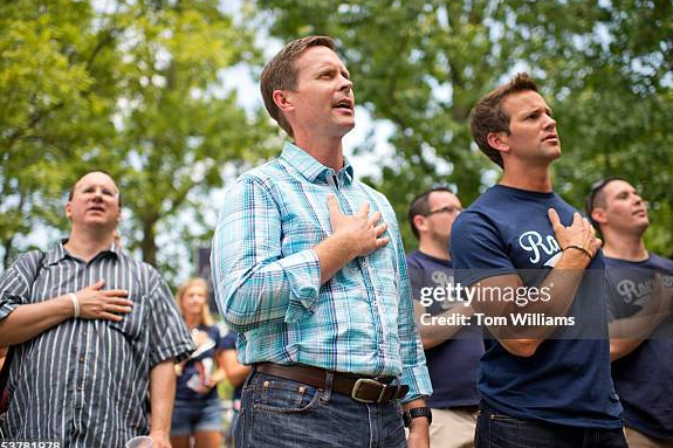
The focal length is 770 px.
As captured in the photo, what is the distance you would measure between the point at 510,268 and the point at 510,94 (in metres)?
0.92

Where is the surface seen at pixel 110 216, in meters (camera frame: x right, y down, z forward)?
(-1.18, -0.04, 4.04)

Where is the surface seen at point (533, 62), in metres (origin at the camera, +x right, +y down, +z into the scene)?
(3.07, -2.52, 12.05)

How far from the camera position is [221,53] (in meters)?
15.4

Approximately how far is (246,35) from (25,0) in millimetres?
10310

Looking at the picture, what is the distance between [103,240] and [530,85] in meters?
2.29

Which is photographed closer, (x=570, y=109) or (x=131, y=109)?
(x=570, y=109)

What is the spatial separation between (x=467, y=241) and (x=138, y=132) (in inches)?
564

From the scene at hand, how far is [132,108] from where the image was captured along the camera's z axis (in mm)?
16221

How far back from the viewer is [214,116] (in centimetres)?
1765

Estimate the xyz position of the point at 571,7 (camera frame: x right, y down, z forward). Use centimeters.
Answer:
(265, -244, 871)

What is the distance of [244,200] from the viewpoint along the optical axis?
2586mm

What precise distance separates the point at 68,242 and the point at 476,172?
9220 millimetres

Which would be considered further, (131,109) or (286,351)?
(131,109)

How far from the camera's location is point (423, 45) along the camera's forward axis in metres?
13.4

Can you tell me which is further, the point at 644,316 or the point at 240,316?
the point at 644,316

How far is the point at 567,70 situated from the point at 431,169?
3.86 m

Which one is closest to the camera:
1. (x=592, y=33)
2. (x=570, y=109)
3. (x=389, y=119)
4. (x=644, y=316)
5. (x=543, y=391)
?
(x=543, y=391)

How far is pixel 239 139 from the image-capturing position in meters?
17.4

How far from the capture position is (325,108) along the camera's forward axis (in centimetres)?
279

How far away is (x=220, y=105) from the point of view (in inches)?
700

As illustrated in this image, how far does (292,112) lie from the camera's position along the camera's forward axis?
114 inches

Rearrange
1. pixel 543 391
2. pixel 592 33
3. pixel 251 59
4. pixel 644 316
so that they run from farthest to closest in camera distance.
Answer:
pixel 251 59 > pixel 592 33 > pixel 644 316 > pixel 543 391
